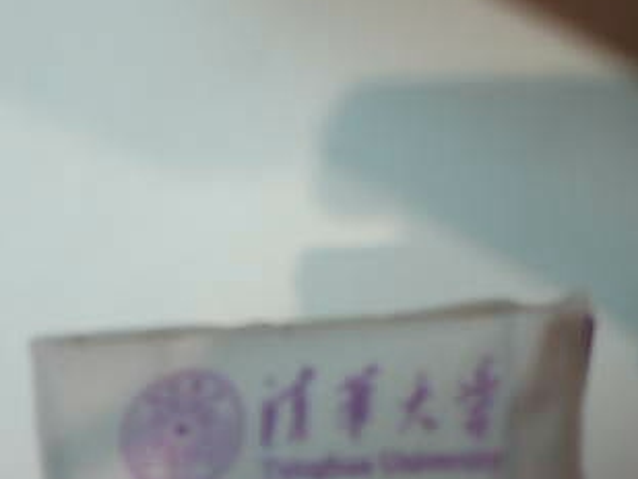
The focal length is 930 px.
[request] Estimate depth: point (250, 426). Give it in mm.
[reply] 79mm
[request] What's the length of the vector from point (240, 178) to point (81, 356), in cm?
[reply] 9.8cm
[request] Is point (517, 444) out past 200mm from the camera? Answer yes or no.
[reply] no
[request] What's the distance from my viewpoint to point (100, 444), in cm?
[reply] 8.1cm
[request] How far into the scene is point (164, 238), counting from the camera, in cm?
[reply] 17.9cm
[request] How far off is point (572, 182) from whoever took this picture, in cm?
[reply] 16.9cm
